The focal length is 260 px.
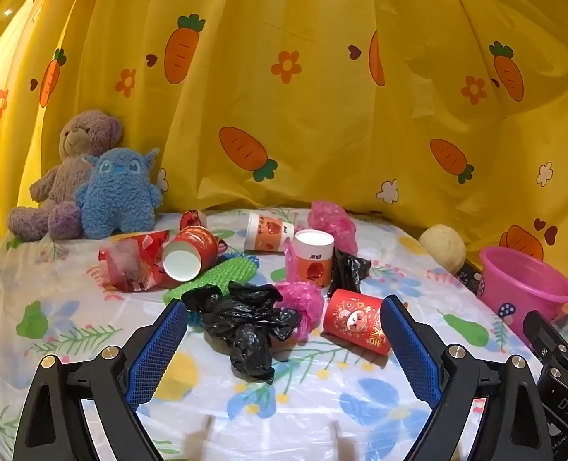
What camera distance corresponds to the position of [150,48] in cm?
39.2

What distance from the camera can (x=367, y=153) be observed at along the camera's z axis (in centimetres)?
50.3

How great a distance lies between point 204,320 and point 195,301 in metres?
0.022

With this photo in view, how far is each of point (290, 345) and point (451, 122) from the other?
0.680 m

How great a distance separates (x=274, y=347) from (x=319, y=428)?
10.5 cm

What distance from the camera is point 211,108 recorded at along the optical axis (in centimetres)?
48.3

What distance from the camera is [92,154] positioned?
48.4 cm

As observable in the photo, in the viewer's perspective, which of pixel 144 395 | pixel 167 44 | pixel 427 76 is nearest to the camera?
pixel 144 395

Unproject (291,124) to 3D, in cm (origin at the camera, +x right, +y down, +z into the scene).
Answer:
(1.6, -24.0, 53.6)

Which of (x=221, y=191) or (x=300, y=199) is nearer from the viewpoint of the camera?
(x=221, y=191)

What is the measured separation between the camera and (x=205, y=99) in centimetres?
43.8

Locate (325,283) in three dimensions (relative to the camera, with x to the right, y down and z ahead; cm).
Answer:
(5.6, 7.1, 33.6)

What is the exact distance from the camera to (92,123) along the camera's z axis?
0.458 m

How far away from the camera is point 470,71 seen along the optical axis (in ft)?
1.381

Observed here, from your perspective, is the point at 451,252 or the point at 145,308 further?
the point at 451,252

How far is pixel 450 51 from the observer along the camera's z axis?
0.415 metres

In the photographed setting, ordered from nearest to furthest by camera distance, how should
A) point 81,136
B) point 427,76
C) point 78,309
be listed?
point 78,309 < point 81,136 < point 427,76

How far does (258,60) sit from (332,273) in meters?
0.501

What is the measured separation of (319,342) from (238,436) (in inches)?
5.58

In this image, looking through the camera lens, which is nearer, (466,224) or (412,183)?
(412,183)

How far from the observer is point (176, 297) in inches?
10.28

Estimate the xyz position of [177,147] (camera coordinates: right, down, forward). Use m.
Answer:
(-0.222, -0.173, 0.474)

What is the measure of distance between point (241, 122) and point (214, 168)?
0.419ft
